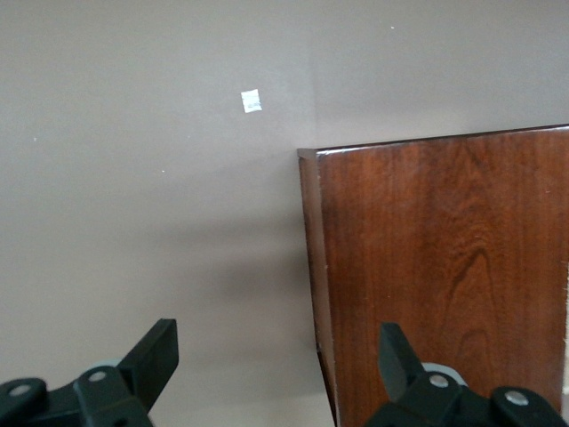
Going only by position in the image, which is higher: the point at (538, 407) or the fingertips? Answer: the fingertips
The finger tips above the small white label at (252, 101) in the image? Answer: no
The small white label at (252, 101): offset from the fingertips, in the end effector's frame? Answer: left: 4.2 cm, up: 20.1 cm, forward: 35.8 cm
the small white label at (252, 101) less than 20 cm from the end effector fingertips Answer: no
